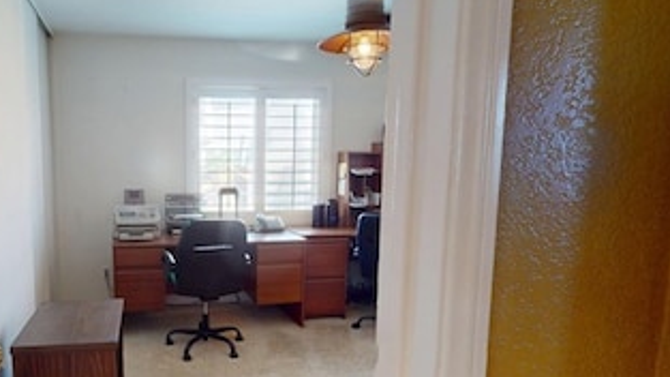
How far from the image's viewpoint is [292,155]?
440cm

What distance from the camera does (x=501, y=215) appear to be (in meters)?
0.53

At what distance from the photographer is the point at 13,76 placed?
6.99 ft

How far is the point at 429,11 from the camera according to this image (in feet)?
1.68

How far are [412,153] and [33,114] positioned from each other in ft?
9.91

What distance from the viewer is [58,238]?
3.55m

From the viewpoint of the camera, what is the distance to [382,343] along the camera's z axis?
56 centimetres

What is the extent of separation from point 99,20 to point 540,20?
3.47 m

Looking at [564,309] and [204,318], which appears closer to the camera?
[564,309]

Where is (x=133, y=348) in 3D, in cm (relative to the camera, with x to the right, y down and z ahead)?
(-144, 114, 318)

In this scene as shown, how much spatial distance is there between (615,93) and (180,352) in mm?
3199

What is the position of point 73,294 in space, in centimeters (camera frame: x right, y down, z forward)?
(-216, 88, 360)

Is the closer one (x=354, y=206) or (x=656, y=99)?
(x=656, y=99)

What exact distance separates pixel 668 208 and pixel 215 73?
12.6ft

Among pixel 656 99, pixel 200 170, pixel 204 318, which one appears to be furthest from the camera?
pixel 200 170

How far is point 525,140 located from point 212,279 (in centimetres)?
291

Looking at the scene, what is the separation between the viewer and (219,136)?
13.5 ft

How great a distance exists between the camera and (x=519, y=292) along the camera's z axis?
550mm

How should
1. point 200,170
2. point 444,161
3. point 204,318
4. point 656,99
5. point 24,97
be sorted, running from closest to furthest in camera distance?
point 444,161 → point 656,99 → point 24,97 → point 204,318 → point 200,170

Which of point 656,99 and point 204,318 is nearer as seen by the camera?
point 656,99

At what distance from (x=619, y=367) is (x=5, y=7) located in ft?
8.19

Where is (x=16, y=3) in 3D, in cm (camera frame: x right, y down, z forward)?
(-160, -94, 220)

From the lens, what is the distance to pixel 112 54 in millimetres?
3708
